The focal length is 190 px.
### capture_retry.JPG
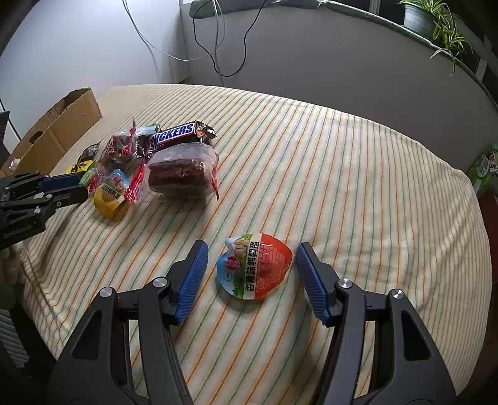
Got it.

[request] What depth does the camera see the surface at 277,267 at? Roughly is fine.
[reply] 10 cm.
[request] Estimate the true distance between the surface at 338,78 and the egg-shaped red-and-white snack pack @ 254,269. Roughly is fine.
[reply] 57 cm.
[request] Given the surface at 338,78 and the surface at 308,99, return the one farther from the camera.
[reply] The surface at 308,99.
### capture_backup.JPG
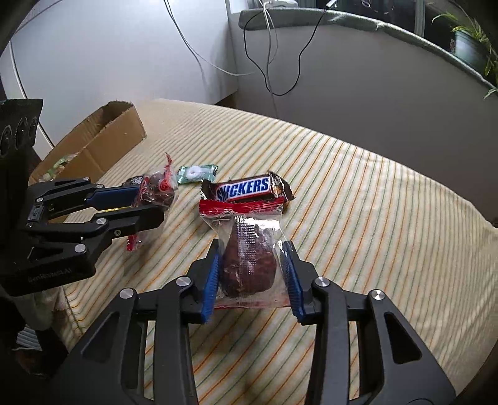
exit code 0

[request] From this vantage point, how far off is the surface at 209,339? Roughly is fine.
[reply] 11 cm.
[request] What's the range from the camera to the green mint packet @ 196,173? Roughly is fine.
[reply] 20 cm.
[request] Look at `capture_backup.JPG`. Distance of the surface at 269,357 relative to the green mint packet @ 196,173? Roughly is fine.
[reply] 19 cm.
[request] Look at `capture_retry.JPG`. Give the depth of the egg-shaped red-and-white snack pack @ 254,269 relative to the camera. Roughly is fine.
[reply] 10 cm.
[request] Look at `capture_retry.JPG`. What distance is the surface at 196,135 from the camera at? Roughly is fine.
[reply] 17 cm.
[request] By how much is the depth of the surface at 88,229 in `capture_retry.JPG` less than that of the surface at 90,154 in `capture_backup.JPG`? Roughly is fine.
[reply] 7 cm.
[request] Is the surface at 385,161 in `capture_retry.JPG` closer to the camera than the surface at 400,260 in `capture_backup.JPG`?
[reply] No.
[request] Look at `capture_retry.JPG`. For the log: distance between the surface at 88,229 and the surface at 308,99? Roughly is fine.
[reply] 62 cm.
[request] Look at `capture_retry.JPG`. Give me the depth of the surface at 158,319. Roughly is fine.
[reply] 5 cm.
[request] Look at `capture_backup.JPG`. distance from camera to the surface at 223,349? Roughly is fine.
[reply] 10 cm.
